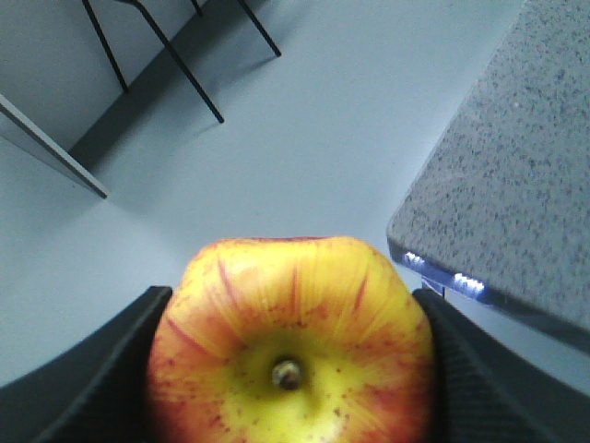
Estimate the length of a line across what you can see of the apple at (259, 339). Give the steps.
Physical size ≈ 5.9 cm
Endpoints: (154, 339), (431, 339)
Apparent size = 431 − 154 = 277 px
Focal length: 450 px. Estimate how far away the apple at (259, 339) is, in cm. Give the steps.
Distance from the camera = focal length × physical size ÷ apparent size = 450 × 5.9 ÷ 277 = 9.6 cm
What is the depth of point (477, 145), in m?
0.33
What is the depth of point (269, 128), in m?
1.57
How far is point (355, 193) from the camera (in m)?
1.35
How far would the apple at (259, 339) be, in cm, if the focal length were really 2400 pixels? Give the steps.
Distance from the camera = focal length × physical size ÷ apparent size = 2400 × 5.9 ÷ 277 = 51.1 cm
